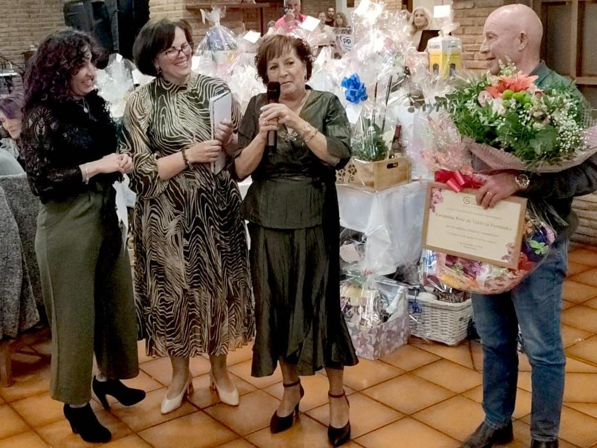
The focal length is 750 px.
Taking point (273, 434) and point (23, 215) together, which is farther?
point (23, 215)

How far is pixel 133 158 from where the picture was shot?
8.60 ft

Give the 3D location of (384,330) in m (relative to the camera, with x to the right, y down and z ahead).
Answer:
(0.39, 0.48, 3.40)

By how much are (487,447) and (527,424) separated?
275 mm

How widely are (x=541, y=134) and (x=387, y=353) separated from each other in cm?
172

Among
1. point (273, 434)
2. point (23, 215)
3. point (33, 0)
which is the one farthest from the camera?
point (33, 0)

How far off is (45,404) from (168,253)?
0.92 m

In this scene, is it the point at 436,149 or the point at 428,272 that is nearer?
the point at 436,149

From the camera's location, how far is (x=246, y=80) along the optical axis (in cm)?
390

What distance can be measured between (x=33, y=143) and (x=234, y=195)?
728 mm

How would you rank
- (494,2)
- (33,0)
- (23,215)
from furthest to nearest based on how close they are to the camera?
1. (33,0)
2. (494,2)
3. (23,215)

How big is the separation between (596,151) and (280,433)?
146 cm

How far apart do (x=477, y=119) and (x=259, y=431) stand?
1412 millimetres

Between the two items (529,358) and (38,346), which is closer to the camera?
(529,358)

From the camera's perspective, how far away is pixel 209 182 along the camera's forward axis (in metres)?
2.69

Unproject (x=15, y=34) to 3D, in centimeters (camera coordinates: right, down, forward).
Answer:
(-498, -333, 1323)

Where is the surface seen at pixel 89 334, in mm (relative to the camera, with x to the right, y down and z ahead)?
(-737, 388, 2649)

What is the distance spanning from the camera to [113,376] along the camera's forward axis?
288 centimetres

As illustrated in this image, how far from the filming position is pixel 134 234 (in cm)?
277

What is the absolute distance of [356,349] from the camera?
11.2 feet

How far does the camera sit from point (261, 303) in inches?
99.8

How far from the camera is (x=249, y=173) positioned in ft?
8.07

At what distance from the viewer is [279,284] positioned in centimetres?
251
